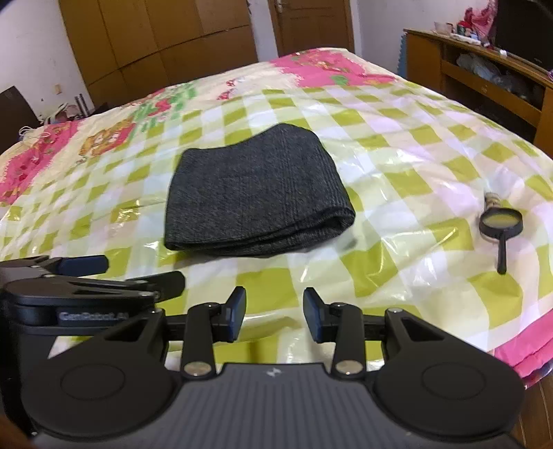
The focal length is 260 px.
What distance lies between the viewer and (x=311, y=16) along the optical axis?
197.6cm

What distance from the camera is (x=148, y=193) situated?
415 mm

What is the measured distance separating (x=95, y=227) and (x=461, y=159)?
24.94 inches

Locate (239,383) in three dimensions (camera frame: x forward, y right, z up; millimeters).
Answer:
(52, -8, -35)

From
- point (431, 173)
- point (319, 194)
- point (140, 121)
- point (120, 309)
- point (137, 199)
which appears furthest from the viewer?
point (140, 121)

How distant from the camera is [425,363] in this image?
53 millimetres

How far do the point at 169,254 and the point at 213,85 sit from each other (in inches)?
29.73

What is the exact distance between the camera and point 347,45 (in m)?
2.250

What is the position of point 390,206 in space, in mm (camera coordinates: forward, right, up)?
(293, 143, 33)

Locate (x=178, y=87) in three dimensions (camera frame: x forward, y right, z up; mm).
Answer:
(1062, -477, 724)

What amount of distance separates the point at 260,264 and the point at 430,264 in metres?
0.173

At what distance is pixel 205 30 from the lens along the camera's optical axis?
5.322 feet

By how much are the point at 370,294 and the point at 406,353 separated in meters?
0.173

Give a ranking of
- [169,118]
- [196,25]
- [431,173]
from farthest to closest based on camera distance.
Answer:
[196,25]
[169,118]
[431,173]

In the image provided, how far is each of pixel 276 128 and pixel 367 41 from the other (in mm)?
2745

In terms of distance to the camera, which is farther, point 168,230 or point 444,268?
point 168,230

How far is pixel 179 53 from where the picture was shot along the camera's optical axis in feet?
5.658

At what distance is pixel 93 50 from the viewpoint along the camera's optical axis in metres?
1.447

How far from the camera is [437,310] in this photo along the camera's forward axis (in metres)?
0.162

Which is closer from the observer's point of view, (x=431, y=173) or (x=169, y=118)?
(x=431, y=173)

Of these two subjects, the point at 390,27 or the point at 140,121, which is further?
the point at 390,27

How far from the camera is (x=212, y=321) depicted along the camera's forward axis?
0.088 meters

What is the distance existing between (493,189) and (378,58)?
2595mm
